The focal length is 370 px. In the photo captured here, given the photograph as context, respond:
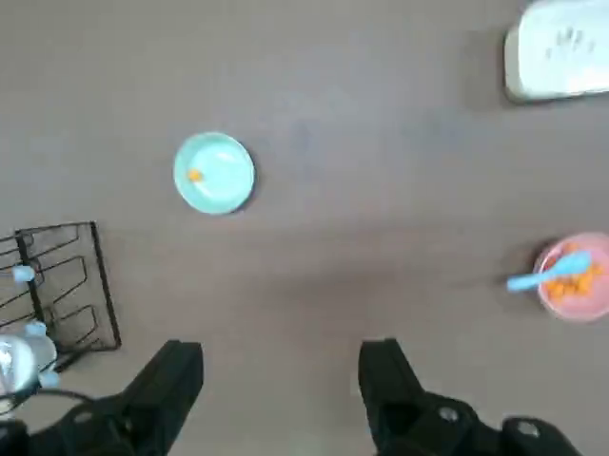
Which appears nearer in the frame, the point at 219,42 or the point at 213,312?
the point at 219,42

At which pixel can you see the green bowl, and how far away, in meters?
(214, 171), 0.583 meters

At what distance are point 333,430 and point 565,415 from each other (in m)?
0.423

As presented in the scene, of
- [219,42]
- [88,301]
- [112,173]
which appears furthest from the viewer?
[88,301]

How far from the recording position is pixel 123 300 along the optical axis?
636 mm

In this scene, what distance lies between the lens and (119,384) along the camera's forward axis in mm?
672

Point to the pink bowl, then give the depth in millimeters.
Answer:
(576, 277), 582 millimeters

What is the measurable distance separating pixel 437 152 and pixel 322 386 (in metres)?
0.450

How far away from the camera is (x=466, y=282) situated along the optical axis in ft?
2.029

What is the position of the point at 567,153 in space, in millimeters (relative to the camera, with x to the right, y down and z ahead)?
(409, -124, 573)

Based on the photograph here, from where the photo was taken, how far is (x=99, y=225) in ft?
2.004

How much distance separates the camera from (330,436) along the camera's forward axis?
683 millimetres

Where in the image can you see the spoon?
(547, 274)

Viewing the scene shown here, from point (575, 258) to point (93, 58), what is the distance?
0.808m

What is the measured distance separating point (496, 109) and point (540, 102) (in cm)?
6.8

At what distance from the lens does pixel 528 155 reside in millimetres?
575

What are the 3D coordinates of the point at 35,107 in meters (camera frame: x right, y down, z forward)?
(-0.428, -0.196, 0.574)

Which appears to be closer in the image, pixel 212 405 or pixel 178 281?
pixel 178 281

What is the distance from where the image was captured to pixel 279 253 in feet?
2.015

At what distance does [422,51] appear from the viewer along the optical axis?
0.548 metres
